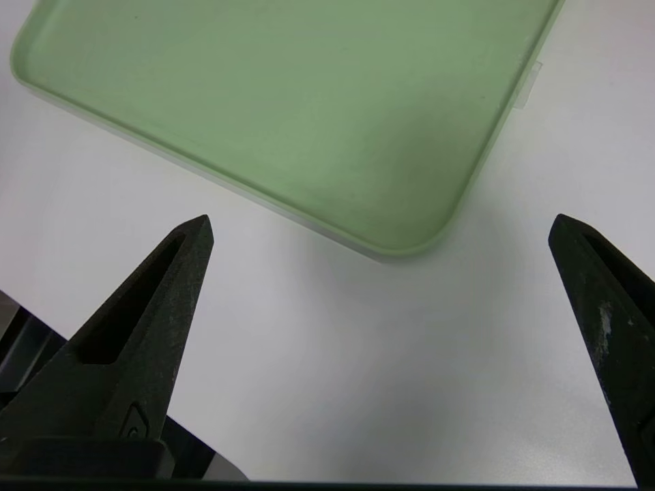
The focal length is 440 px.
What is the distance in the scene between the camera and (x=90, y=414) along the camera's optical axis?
6.3 centimetres

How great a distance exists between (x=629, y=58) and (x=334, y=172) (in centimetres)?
17.5

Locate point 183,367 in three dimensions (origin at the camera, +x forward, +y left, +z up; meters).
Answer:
(0.273, 0.088, -0.075)

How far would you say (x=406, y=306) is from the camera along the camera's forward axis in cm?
24.1

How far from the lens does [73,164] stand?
0.335 meters

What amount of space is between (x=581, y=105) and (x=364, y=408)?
0.669ft

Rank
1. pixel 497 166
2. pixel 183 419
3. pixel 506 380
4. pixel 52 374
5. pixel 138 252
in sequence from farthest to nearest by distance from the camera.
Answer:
pixel 138 252 → pixel 183 419 → pixel 497 166 → pixel 506 380 → pixel 52 374

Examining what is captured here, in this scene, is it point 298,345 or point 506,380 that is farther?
point 298,345

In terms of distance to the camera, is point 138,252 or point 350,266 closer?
point 350,266

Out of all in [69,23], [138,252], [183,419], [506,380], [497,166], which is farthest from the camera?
[69,23]

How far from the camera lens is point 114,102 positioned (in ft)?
1.100

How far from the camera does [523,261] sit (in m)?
0.229

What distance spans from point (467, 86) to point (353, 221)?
104 millimetres

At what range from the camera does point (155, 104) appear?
32.3 cm

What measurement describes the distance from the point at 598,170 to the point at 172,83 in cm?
28.2

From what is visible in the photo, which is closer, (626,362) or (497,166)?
(626,362)

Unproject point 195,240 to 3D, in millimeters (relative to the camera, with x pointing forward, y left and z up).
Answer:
(106, 31, 1)

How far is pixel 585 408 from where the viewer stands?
0.206 metres

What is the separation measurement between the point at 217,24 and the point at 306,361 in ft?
0.809

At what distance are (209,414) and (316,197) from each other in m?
0.144

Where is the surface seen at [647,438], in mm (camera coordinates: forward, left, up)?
(73, -55, -33)

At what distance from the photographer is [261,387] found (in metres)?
0.255

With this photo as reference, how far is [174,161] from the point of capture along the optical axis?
30.8 centimetres
